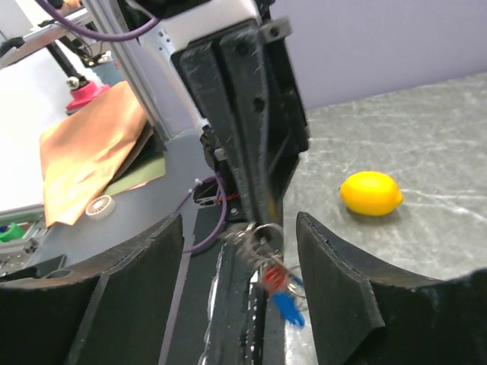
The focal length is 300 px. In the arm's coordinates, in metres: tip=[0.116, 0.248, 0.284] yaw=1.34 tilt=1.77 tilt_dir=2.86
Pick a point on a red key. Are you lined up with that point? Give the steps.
Red key: pixel (273, 276)
Going straight down, the gripper lands at: (266, 284)
Error right in the image ≈ 0.005 m
Error up in the image ≈ 0.004 m
Image right, in the arm's axes = (cos(yaw), sin(yaw)) = (cos(1.34), sin(1.34)) = (0.229, 0.973)
Image up, in the arm's axes = (-sin(yaw), cos(yaw)) = (-0.973, 0.229)
Move = error right * image right + error up * image up = 0.005 * (0.229, 0.973) + 0.004 * (-0.973, 0.229) = (-0.003, 0.006) m
New position = tip + move = (0.116, 0.248) + (-0.003, 0.006) = (0.113, 0.254) m
Length of the move = sqrt((-0.003)^2 + 0.006^2) = 0.007 m
Lined up (within 0.02 m)? 0.007 < 0.02, so yes
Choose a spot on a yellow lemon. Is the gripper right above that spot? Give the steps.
Yellow lemon: pixel (372, 192)
Going straight down, the gripper lands at: (266, 284)
Error right in the image ≈ 0.128 m
Error up in the image ≈ 0.225 m
Image right, in the arm's axes = (cos(yaw), sin(yaw)) = (cos(1.34), sin(1.34)) = (0.229, 0.973)
Image up, in the arm's axes = (-sin(yaw), cos(yaw)) = (-0.973, 0.229)
Move = error right * image right + error up * image up = 0.128 * (0.229, 0.973) + 0.225 * (-0.973, 0.229) = (-0.190, 0.176) m
New position = tip + move = (0.116, 0.248) + (-0.190, 0.176) = (-0.074, 0.424) m
Length of the move = sqrt((-0.190)^2 + 0.176^2) = 0.259 m
Lined up (within 0.02 m)? 0.259 >= 0.02, so no
